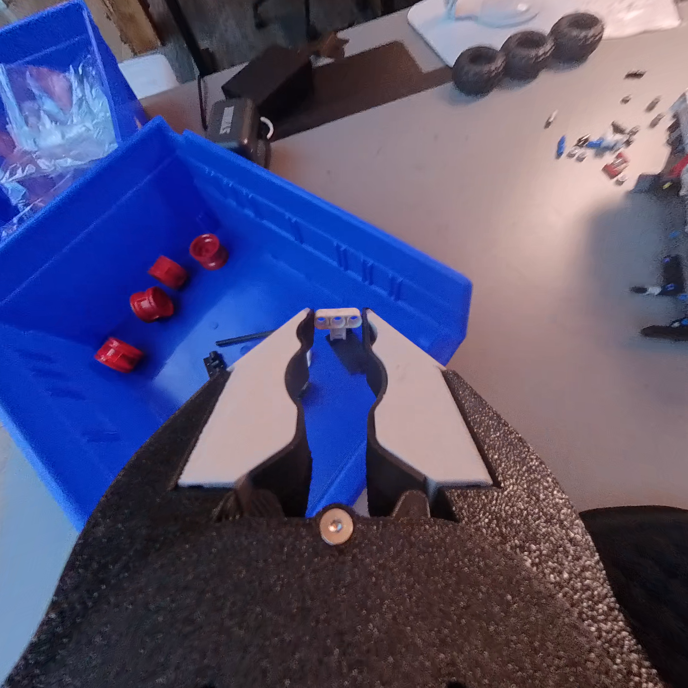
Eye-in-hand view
Camera distance of the blue bin @ (x=372, y=257) (inches)? Digits only. 7.3
Camera distance of the spot at pixel (x=360, y=305) (inches)? Digits only. 9.6
Camera distance of the spot at pixel (x=541, y=416) (inches)? Digits only. 8.7
